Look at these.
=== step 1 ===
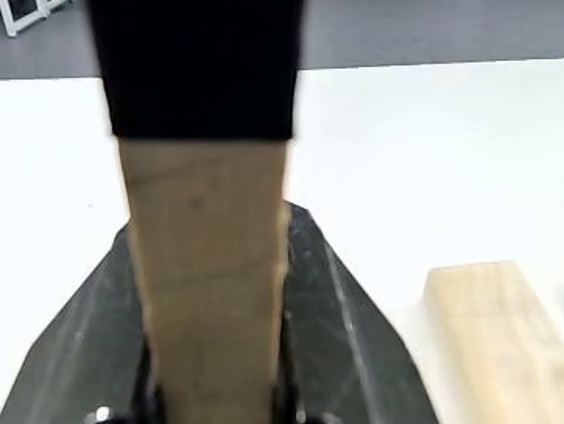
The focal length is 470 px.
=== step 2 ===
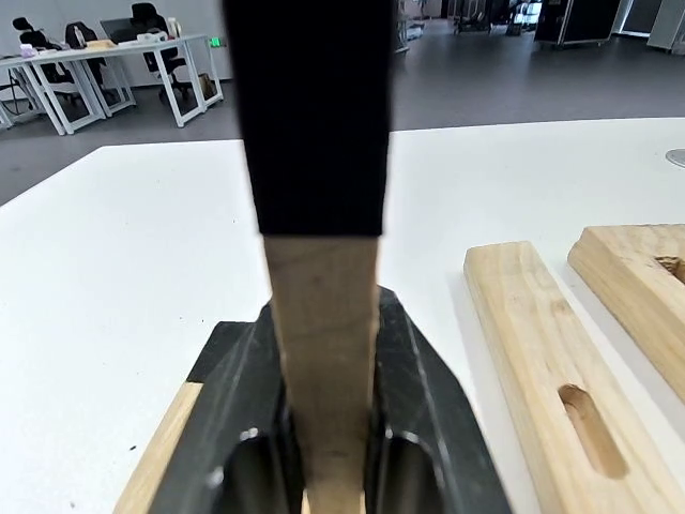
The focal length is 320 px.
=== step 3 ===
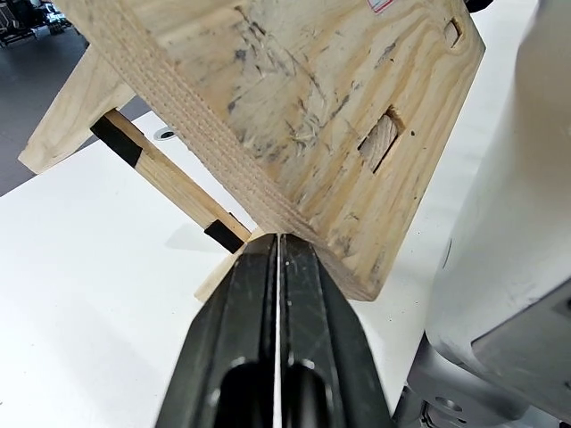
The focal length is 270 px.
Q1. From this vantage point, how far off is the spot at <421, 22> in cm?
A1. Approximately 13.6 centimetres

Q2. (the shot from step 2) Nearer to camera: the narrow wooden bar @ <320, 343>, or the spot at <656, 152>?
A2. The narrow wooden bar @ <320, 343>

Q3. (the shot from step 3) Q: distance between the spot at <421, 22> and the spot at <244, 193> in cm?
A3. Approximately 13.1 centimetres

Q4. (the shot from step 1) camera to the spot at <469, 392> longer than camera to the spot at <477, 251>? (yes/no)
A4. No

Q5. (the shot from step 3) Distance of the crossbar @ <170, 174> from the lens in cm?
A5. Approximately 16.5 centimetres

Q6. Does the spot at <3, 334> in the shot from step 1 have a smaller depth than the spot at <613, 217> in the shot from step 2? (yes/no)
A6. Yes

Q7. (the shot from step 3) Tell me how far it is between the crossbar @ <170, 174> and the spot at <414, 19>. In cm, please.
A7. Approximately 15.4 centimetres

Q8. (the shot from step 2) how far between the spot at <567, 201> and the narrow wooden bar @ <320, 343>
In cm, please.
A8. Approximately 28.4 centimetres

